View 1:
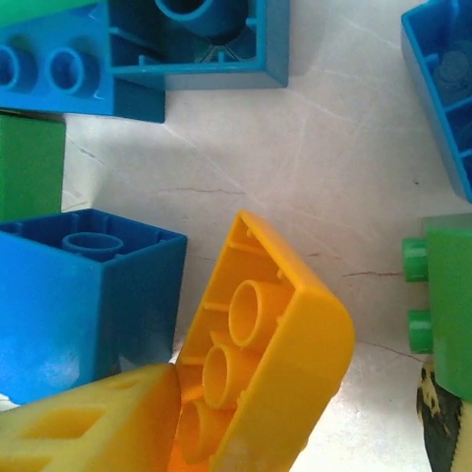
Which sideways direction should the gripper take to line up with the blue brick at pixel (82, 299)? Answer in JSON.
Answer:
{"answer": "left"}
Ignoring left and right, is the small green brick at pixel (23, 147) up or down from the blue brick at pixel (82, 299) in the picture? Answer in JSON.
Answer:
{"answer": "up"}
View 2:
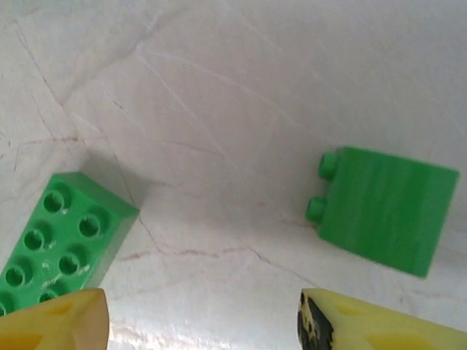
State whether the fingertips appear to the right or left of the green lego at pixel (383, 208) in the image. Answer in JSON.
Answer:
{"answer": "left"}
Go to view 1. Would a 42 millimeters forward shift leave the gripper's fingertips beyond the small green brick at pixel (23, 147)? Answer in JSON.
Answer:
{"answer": true}
